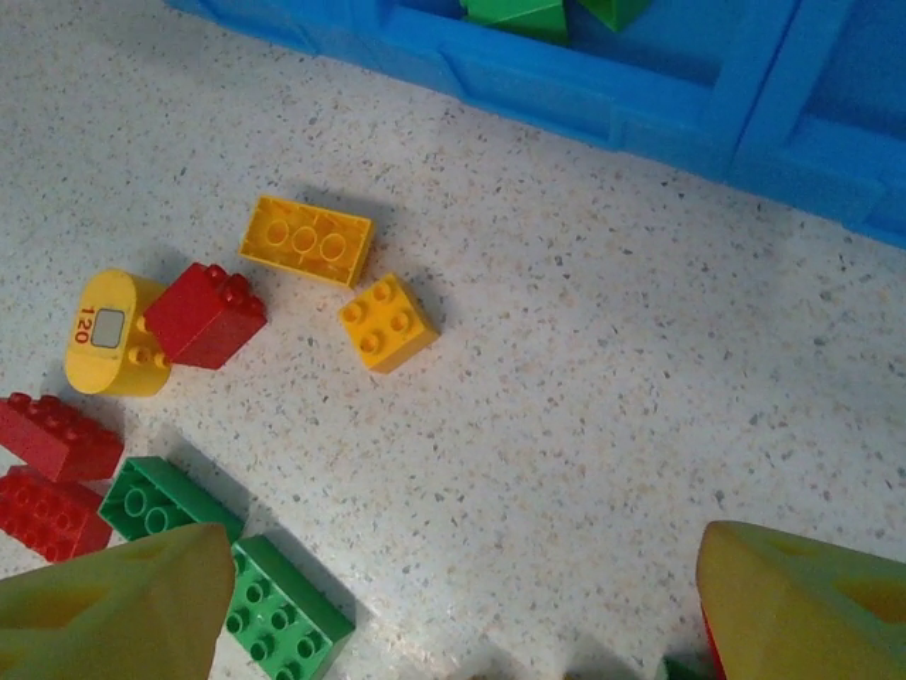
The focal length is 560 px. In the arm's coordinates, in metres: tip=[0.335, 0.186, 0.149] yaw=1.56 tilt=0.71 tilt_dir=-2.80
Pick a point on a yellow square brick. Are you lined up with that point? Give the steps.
Yellow square brick: pixel (388, 326)
Going straight down, the gripper lands at: (561, 497)
Offset right in the image ≈ -0.065 m
Offset up in the image ≈ 0.070 m
Image right, in the arm's axes = (cos(yaw), sin(yaw)) = (cos(1.56), sin(1.56)) = (0.011, 1.000)
Image up, in the arm's axes = (-sin(yaw), cos(yaw)) = (-1.000, 0.011)
Move = offset right × image right + offset up × image up = -0.065 × (0.011, 1.000) + 0.070 × (-1.000, 0.011) = (-0.071, -0.064) m
Goal = tip + move = (0.335, 0.186) + (-0.071, -0.064) = (0.264, 0.122) m
Distance to move = √((-0.071)² + (-0.064)²) = 0.096 m
Lined up (within 0.02 m)? 0.096 ≥ 0.02, so no
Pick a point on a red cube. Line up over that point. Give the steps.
Red cube: pixel (208, 312)
Going straight down, the gripper lands at: (561, 497)
Offset right in the image ≈ -0.151 m
Offset up in the image ≈ 0.082 m
Image right, in the arm's axes = (cos(yaw), sin(yaw)) = (cos(1.56), sin(1.56)) = (0.011, 1.000)
Image up, in the arm's axes = (-sin(yaw), cos(yaw)) = (-1.000, 0.011)
Move = offset right × image right + offset up × image up = -0.151 × (0.011, 1.000) + 0.082 × (-1.000, 0.011) = (-0.084, -0.150) m
Goal = tip + move = (0.335, 0.186) + (-0.084, -0.150) = (0.251, 0.036) m
Distance to move = √((-0.084)² + (-0.150)²) = 0.172 m
Lined up to begin with (within 0.02 m)? 0.172 ≥ 0.02, so no
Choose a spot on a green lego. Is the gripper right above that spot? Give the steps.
Green lego: pixel (288, 626)
Going straight down, the gripper lands at: (561, 497)
Offset right in the image ≈ -0.111 m
Offset up in the image ≈ -0.051 m
Image right, in the arm's axes = (cos(yaw), sin(yaw)) = (cos(1.56), sin(1.56)) = (0.011, 1.000)
Image up, in the arm's axes = (-sin(yaw), cos(yaw)) = (-1.000, 0.011)
Move = offset right × image right + offset up × image up = -0.111 × (0.011, 1.000) + (-0.051) × (-1.000, 0.011) = (0.050, -0.112) m
Goal = tip + move = (0.335, 0.186) + (0.050, -0.112) = (0.385, 0.074) m
Distance to move = √(0.050² + (-0.112)²) = 0.123 m
Lined up (within 0.02 m)? 0.123 ≥ 0.02, so no
